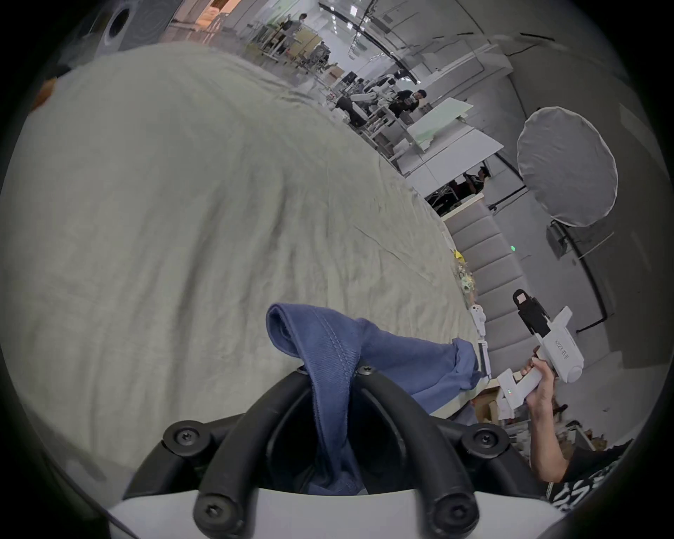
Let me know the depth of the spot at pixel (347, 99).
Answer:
283.1 cm
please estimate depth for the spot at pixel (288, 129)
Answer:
40.1 cm
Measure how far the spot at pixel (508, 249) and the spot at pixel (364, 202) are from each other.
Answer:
102.7 cm
